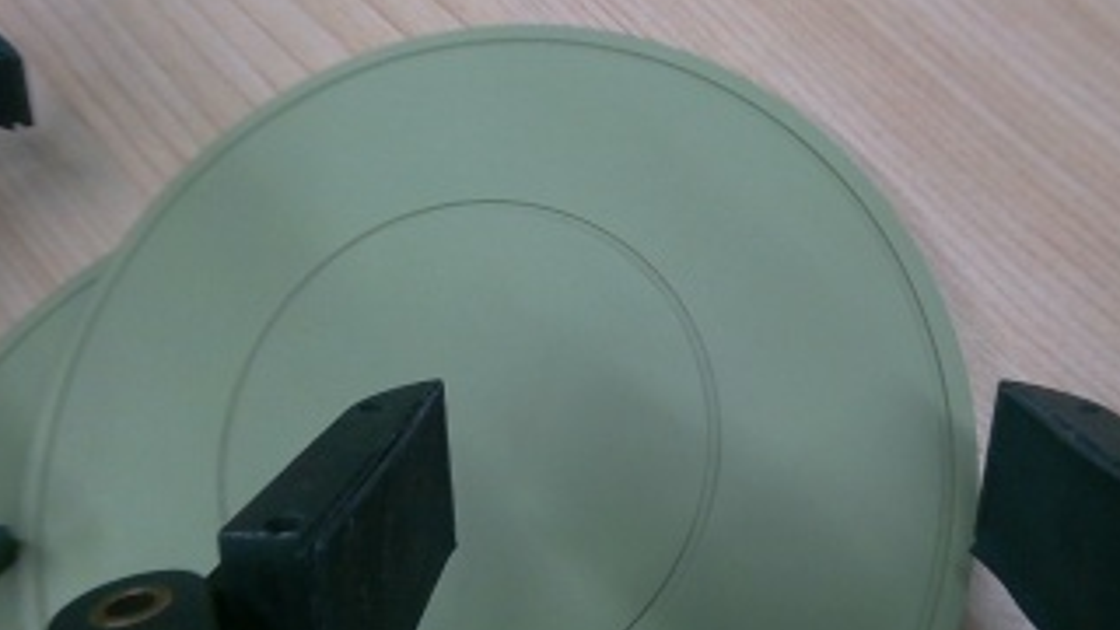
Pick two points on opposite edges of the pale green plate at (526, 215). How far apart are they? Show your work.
Actual size ≈ 16.1 cm
Edge pixels: (57, 413), (967, 413)
Size in the image = 967 - 57 = 910 px
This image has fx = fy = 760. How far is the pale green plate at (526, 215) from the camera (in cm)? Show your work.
Distance from the camera = focal length × actual size / size in the image = 760 × 16.1 / 910 = 13.4 cm
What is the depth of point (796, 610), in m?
0.116
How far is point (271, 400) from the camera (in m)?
0.135
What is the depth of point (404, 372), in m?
0.133
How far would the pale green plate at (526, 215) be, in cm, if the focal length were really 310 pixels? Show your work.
Distance from the camera = focal length × actual size / size in the image = 310 × 16.1 / 910 = 5.5 cm
